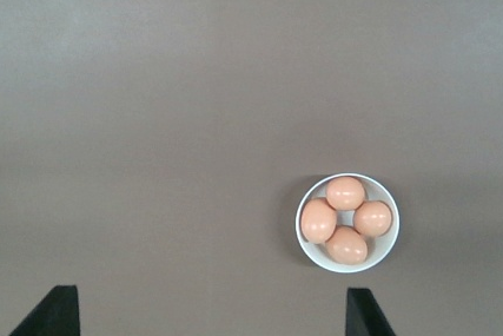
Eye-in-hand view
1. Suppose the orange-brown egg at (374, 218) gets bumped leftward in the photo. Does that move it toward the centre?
Yes
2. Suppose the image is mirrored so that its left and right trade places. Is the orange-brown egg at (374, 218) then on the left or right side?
Left
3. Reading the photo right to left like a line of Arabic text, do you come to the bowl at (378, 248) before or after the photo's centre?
Before
